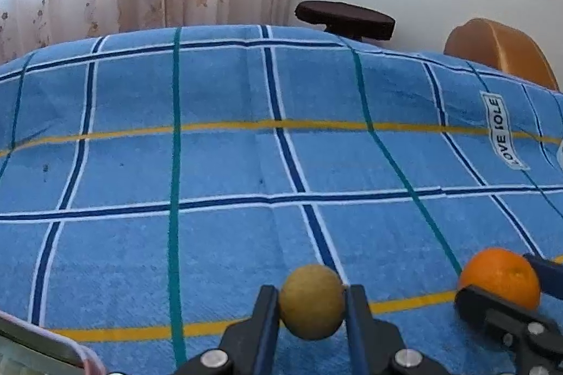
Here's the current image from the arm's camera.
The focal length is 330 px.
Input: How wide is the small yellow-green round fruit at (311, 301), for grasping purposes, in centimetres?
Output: around 2.3 cm
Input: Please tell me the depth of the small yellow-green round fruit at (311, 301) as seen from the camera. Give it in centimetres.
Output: around 10.8 cm
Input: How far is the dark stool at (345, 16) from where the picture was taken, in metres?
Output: around 1.632 m
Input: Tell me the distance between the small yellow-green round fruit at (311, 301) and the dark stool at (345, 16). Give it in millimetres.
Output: around 1909 mm
